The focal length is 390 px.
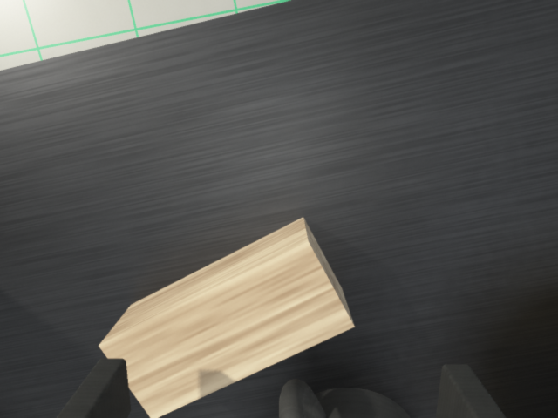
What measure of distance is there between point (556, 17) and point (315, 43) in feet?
0.332

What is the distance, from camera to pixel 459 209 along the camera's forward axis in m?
0.184

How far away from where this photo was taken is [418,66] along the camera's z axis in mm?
169

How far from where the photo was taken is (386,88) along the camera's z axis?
0.171 m

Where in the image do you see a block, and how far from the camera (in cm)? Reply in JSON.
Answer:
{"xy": [229, 320], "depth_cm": 15.9}

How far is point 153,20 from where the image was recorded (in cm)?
16.7

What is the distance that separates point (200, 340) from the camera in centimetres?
16.1

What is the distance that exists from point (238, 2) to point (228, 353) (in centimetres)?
14.8

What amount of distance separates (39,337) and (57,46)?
14.3 cm

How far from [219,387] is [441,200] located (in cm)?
13.0

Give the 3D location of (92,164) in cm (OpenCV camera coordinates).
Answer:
(-8.6, -2.1, 18.0)

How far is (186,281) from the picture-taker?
0.185m

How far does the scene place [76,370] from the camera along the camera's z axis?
0.207 m

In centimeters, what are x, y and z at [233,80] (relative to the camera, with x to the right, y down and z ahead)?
(-2.0, -5.6, 17.1)

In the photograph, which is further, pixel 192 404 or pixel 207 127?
pixel 192 404

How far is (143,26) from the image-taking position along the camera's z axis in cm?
16.8

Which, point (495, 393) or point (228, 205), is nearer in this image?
point (228, 205)
